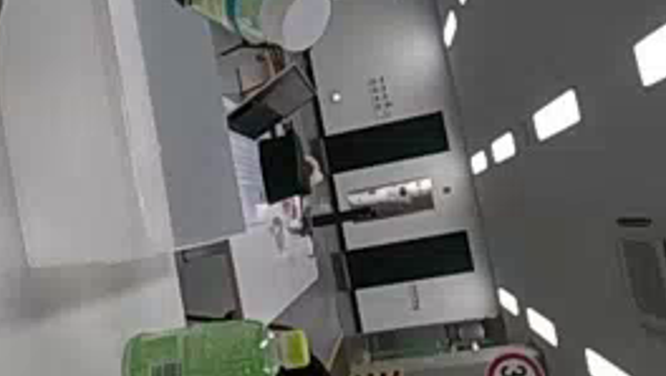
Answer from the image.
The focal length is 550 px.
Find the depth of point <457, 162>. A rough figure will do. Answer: 344 inches
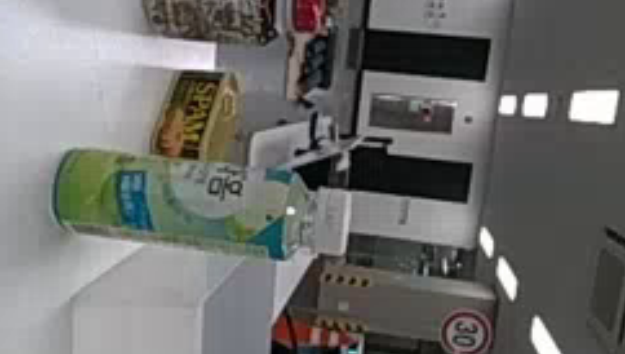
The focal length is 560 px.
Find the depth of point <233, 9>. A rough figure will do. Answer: 17 inches
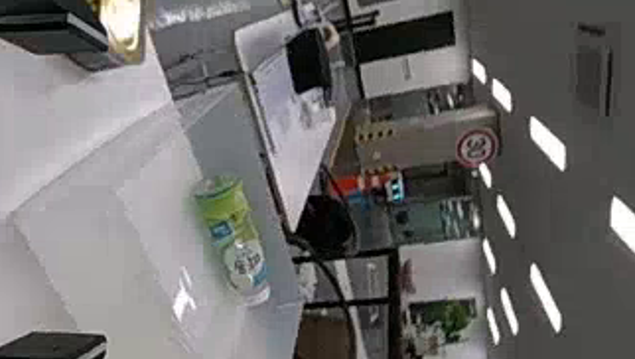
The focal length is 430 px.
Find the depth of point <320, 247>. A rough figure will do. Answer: 74 inches
